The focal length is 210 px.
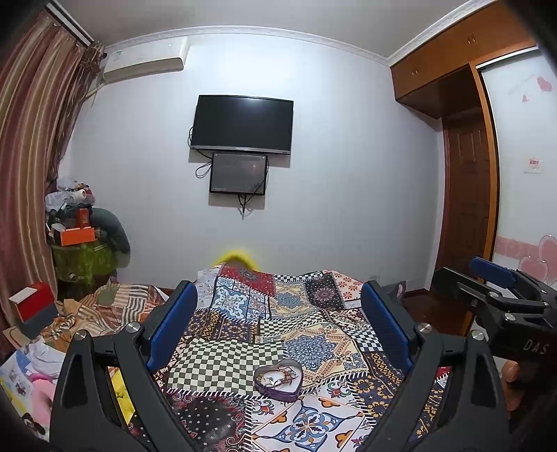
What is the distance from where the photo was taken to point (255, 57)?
1414 mm

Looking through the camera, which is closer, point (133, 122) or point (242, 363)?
point (242, 363)

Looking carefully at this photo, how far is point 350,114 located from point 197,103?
1.257m

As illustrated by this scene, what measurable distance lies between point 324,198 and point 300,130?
57.7cm

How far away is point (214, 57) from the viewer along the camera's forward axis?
4.453ft

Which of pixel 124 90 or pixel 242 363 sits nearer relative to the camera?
pixel 242 363

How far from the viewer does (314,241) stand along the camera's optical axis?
1697 mm

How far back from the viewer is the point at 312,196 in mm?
1649

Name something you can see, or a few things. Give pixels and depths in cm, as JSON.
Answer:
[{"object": "heart-shaped tin", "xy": [276, 389], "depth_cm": 31.8}, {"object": "bed", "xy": [222, 361], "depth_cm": 39.6}]

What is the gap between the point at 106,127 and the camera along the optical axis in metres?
1.270

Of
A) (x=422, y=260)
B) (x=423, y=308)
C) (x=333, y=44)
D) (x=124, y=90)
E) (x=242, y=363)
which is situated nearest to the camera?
(x=242, y=363)

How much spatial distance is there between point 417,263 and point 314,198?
1395 millimetres

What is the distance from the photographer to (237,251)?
1609 millimetres

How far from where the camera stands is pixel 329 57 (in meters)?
1.508

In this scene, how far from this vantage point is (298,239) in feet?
5.488

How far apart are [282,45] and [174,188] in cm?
157.1

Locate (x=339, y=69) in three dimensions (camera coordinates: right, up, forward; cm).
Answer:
(55.6, 142.1, 154.0)

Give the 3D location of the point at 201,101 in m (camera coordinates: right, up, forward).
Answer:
(-0.583, 0.920, 1.347)
